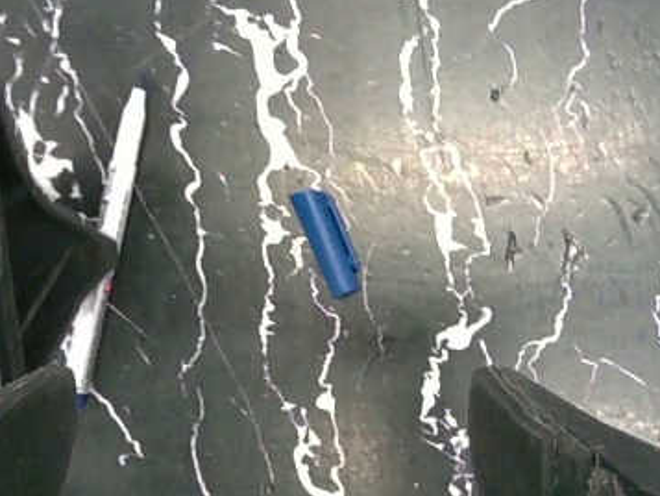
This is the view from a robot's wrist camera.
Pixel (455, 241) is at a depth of 27 centimeters.
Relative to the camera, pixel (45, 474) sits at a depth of 12 centimeters.
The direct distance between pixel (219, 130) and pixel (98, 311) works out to 9 centimeters.
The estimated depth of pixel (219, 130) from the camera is 28 centimeters.
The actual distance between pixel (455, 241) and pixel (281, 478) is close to 11 centimeters.
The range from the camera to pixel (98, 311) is 29 centimeters.
